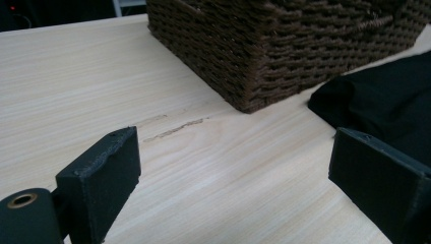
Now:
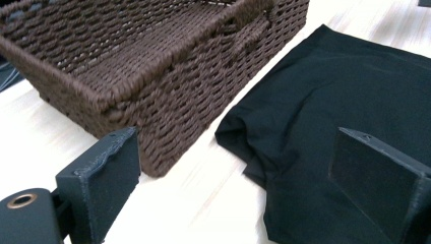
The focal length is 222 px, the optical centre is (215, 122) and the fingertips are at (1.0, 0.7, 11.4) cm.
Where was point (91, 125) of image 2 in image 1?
[197, 51]
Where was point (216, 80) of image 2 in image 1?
[331, 45]
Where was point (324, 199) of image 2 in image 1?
out of view
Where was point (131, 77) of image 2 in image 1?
out of view
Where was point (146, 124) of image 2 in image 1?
[272, 43]
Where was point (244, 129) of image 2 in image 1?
[350, 96]
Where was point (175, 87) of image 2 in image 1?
[308, 22]
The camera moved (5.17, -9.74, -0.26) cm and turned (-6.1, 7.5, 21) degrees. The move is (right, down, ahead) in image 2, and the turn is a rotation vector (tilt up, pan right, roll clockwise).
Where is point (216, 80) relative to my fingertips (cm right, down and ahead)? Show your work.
Same point in image 1: (331, 45)
Lens distortion: small
Corrected for the turn = (331, 45) rotated by (6.1, -7.5, -21) degrees = (263, -10)
Shift in y = -10 − 80 = -90 px
Pixels from centre = -10 − 122 = -132 px
Depth = (focal length × move down − pixels from centre × move ahead) / shift = (222 × (-9.74) − (-132) × (-0.26)) / (-90) = (-2162.28 − 34.32) / (-90) = -2196.6 / (-90) = 24.4 cm
Right of the camera = (x − centre x) × depth / focal length = (216 − 215) × 24.4 / 222 = 0.1 cm
Down from the camera = (y − centre y) × depth / focal length = (80 − 122) × 24.4 / 222 = -4.6 cm
Offset = (right, down, depth) − fingertips = (0.1, -4.6, 24.4) − (1.0, 0.7, 11.4) = (-0.9, -5.3, 13.0) cm
Between the fingers? no
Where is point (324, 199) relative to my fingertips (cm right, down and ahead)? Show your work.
Same point in image 1: out of view, so can't triangulate
Depth ≈ 17.7 cm
Right of the camera ≈ 8.8 cm
Down from the camera ≈ 6.3 cm
Offset = (right, down, depth) − fingertips = (8.8, 6.3, 17.7) − (1.0, 0.7, 11.4) = (7.8, 5.6, 6.3) cm
Between the fingers? no
